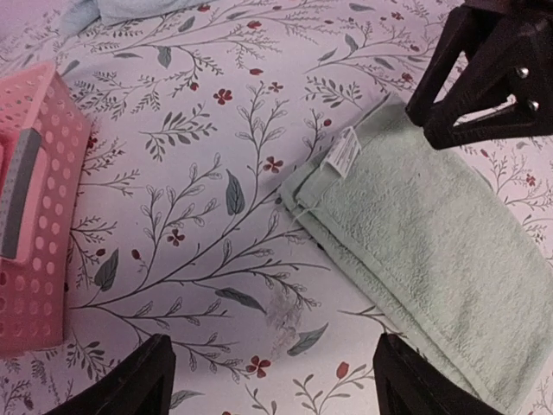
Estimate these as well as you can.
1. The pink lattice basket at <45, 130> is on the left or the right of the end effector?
left
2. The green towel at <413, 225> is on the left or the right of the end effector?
right
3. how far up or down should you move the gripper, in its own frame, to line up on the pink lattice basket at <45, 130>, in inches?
up: 2.6 inches
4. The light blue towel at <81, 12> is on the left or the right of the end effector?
left
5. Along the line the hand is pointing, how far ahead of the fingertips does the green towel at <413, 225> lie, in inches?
4.1 inches
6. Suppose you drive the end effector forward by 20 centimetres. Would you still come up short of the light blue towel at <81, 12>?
yes
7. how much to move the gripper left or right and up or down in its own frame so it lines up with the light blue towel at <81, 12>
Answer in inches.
left: 10.0 inches; up: 7.7 inches
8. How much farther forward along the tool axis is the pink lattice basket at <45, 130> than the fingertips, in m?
0.103 metres
